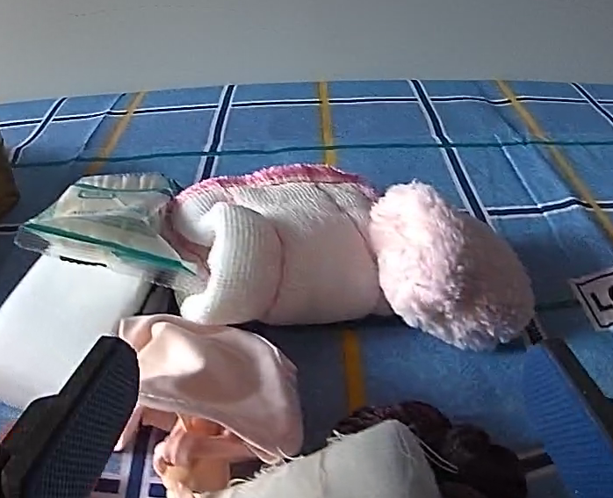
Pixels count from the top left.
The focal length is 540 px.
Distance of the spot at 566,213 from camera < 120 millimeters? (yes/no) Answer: no
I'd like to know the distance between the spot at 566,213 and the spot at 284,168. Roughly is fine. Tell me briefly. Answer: Around 160 millimeters, point to point.
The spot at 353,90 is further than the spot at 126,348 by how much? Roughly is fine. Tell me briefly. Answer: Approximately 319 millimeters.
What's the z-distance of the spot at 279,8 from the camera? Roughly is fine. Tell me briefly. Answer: Approximately 408 millimeters.
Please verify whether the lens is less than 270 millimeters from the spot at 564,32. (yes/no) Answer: no
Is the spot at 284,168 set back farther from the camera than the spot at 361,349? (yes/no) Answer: yes
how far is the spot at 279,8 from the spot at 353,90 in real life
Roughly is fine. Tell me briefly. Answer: roughly 92 millimeters
